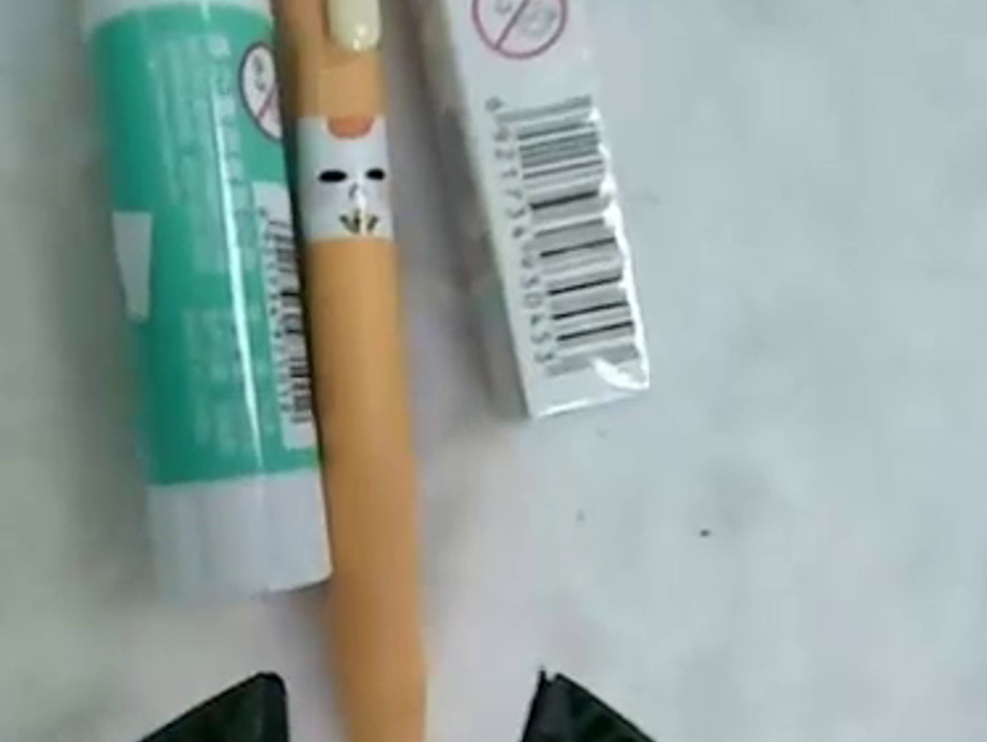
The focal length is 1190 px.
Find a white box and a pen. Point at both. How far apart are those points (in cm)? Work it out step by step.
White box: pixel (542, 175), depth ≈ 14.7 cm
Pen: pixel (368, 437), depth ≈ 15.0 cm
Gap across the image ≈ 3.8 cm
Depth gap = 15.0 - 14.7 = 0.3 cm
Total distance = √(gap across the image² + depth gap²) = √(3.8² + 0.3²) = 3.8 cm
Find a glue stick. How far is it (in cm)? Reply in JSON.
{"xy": [212, 254], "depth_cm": 14.1}
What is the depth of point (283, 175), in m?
0.14
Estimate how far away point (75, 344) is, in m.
0.16
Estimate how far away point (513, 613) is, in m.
0.16
